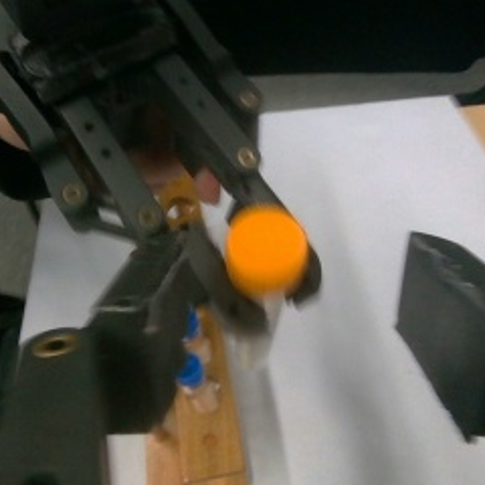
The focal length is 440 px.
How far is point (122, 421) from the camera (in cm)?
7.4
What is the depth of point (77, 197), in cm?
12.7
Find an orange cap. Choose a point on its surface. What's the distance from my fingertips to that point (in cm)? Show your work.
Where the fingertips would meet: pixel (286, 275), depth ≈ 11.2 cm
Orange cap: pixel (265, 241), depth ≈ 11.2 cm
Ahead = object depth − fingertip depth = 11.2 − 11.2 = 0.0 cm
Right of the fingertips ≈ -0.5 cm
Down from the fingertips ≈ -0.9 cm
Straight-line distance = √(ahead² + right² + down²) = √(0.0² + (-0.5)² + (-0.9)²) = 1.0 cm
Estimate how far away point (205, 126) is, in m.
0.14
